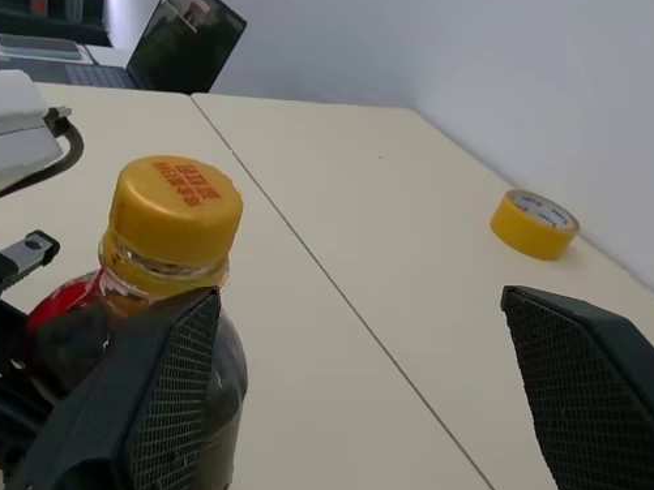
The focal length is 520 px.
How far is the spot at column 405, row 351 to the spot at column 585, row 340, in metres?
Roughly 0.295 metres in a straight line.
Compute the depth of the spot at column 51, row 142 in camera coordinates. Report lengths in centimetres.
It's roughly 12.8 centimetres from the lens.
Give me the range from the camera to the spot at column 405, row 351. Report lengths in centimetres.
The camera is 36.5 centimetres from the spot at column 405, row 351.
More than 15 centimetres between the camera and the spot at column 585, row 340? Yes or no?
No.
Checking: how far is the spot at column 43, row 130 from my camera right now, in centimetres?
12.8 centimetres, roughly.
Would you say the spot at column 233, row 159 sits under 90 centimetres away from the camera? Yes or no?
Yes.
